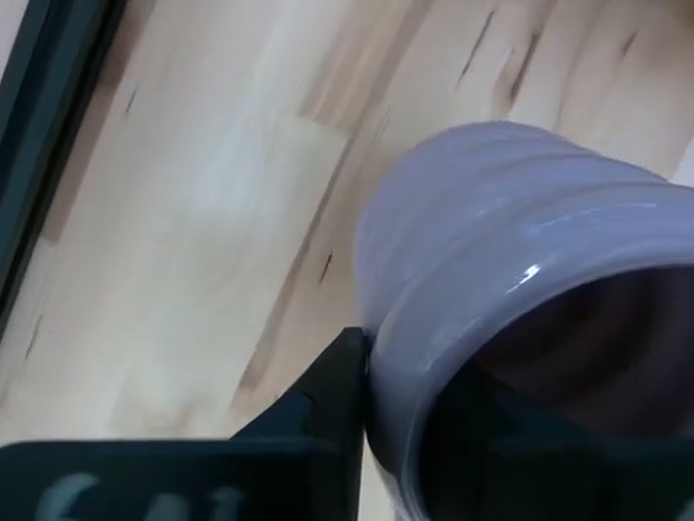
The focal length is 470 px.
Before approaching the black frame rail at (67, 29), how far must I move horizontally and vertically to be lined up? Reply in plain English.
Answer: 9.7cm to the left and 7.6cm up.
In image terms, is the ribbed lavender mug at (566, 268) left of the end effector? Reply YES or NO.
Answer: NO.
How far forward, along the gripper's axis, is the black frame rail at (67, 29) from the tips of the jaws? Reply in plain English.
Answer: Around 6.9cm to go.
